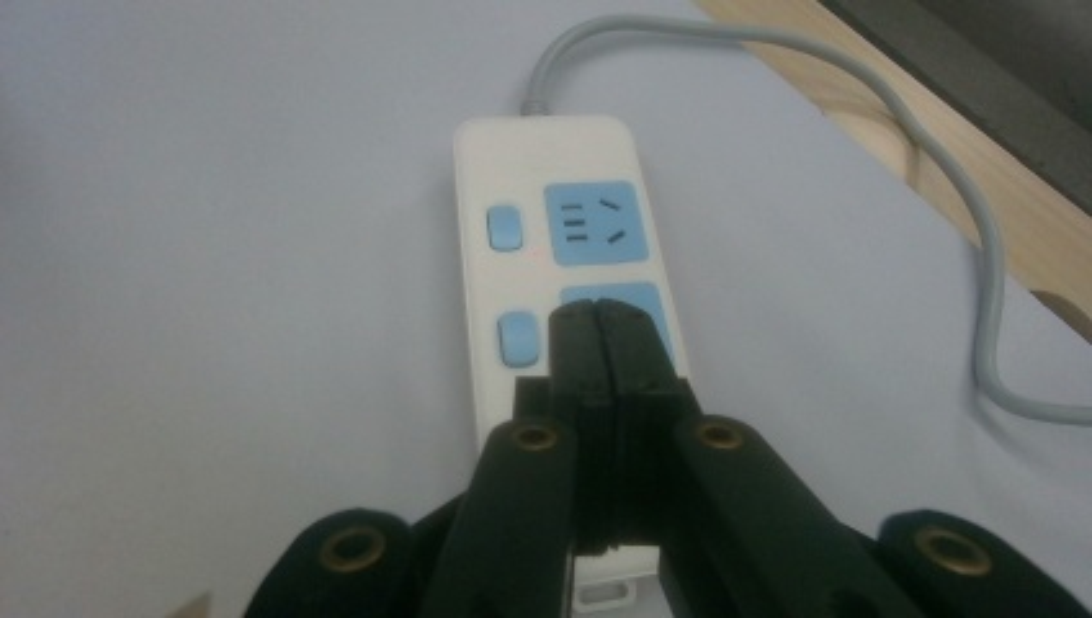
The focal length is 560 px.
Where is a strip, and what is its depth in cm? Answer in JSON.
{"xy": [516, 155], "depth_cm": 21.1}
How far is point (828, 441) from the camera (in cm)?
21.2
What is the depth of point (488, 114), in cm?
25.5
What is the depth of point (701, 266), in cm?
23.6
